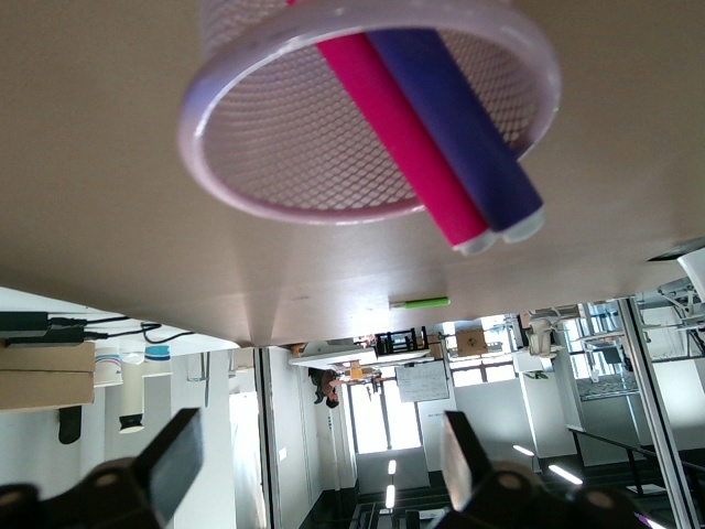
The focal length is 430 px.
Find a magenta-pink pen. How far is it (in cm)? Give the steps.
Position in the image: (350, 55)
Opposite edges: (390, 154), (425, 130)
Size in pixels = sqrt((425 - 390)**2 + (154 - 130)**2) = 42 px
Actual size ~ 1.1 cm
Distance from the camera = focal length * actual size / size in pixels = 430 * 1.1 / 42 = 11.3 cm
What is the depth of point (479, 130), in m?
0.10
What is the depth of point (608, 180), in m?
0.39
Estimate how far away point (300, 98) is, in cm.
13.8
